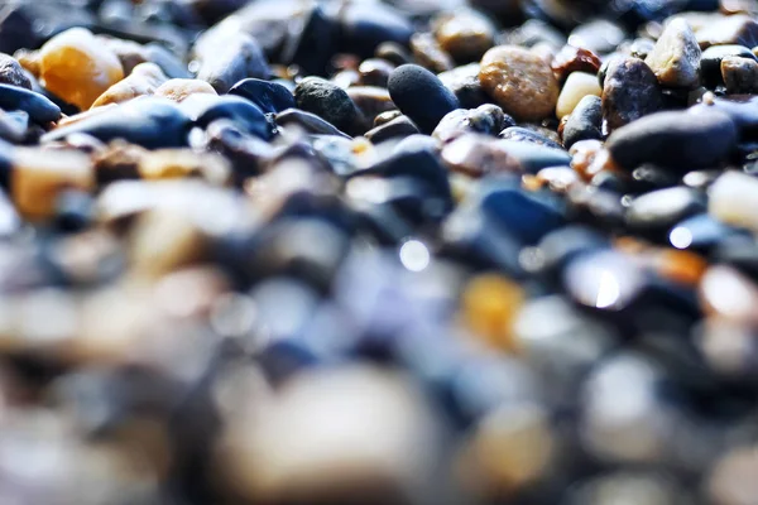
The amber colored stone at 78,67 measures 2.0cm across.
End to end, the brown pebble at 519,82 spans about 2.6cm.
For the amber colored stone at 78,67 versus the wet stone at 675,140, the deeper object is the amber colored stone.
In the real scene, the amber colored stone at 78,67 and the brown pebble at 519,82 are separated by 12.6cm, point to point.
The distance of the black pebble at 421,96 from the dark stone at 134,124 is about 8.3cm.
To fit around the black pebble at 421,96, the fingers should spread 1.3cm.
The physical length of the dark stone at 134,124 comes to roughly 3.5cm.
